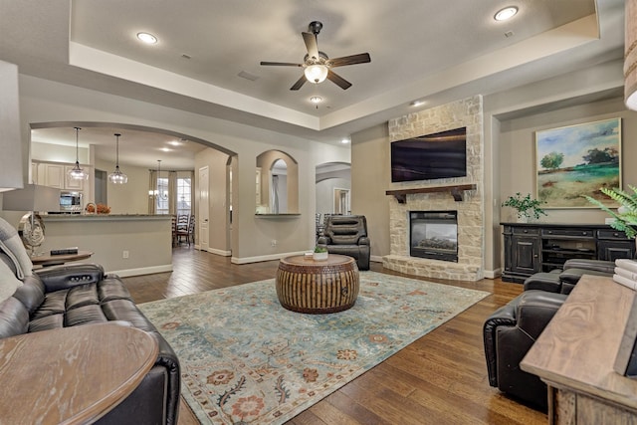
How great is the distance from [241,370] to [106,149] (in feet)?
28.6

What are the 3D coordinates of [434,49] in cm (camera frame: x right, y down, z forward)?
(148, -209, 381)

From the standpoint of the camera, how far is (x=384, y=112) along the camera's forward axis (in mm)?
5414

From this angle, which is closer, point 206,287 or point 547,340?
point 547,340

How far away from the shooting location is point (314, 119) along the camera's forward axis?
6.37m

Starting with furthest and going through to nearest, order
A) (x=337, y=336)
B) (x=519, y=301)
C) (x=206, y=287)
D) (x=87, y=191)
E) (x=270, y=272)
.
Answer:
(x=87, y=191)
(x=270, y=272)
(x=206, y=287)
(x=337, y=336)
(x=519, y=301)

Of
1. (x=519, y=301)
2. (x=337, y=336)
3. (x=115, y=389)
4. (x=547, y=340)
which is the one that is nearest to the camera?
(x=115, y=389)

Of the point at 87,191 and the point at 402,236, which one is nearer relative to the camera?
the point at 402,236

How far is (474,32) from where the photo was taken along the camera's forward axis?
3457 mm

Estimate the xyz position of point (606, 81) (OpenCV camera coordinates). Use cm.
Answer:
(351, -160, 363)

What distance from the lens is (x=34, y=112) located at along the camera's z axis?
3.81m

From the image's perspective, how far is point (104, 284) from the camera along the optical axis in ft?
8.26

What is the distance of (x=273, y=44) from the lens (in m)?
3.67

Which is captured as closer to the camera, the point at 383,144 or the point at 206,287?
the point at 206,287

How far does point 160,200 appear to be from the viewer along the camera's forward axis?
440 inches

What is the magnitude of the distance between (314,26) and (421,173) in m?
3.11

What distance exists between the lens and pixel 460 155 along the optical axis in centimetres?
483

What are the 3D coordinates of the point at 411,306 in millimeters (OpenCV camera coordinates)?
(1016, 1021, 3256)

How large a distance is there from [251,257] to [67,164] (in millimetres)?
5481

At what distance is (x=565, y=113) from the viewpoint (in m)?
4.27

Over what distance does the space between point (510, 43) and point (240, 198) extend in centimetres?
497

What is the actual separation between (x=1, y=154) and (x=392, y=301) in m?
3.36

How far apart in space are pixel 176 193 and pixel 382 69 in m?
9.64
